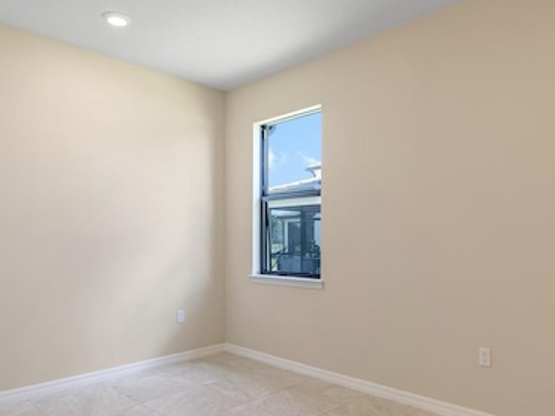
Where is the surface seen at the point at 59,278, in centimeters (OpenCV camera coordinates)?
(-172, 56, 335)

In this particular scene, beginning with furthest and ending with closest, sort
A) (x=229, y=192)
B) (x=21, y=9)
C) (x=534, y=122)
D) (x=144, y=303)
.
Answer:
(x=229, y=192) > (x=144, y=303) > (x=21, y=9) > (x=534, y=122)

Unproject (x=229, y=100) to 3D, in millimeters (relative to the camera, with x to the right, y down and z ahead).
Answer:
(-497, -1125, 4556)

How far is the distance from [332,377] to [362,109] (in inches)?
84.9

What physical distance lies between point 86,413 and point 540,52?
364cm

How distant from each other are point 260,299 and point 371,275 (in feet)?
4.31

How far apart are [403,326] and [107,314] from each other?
7.95 ft

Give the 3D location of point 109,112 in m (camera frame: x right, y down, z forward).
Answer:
(-1.44, -0.81, 3.70)

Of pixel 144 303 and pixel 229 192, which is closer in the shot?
pixel 144 303

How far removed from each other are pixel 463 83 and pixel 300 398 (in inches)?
96.3

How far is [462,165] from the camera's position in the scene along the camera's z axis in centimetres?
274

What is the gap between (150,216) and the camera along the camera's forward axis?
3.92m

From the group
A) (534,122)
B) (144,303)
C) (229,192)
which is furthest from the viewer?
(229,192)

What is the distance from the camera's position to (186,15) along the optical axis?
304cm

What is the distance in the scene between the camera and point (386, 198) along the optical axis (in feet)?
10.2

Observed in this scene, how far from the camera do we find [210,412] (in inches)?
111

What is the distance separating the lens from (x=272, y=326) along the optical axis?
12.9ft

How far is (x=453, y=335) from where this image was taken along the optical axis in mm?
2706

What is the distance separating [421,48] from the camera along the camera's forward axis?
3.01 m

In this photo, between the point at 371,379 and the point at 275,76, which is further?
the point at 275,76

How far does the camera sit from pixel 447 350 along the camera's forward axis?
8.95ft

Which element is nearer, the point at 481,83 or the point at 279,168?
the point at 481,83

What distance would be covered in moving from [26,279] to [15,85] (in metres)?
1.44
